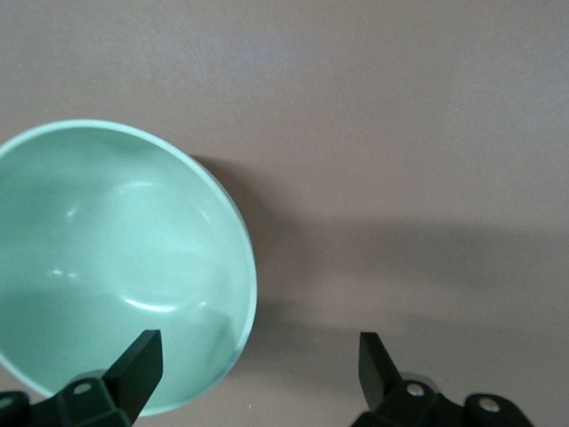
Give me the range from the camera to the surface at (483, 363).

Around 8.1 inches.

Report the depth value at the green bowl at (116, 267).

Around 7.9 inches.

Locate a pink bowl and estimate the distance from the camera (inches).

Not in view.

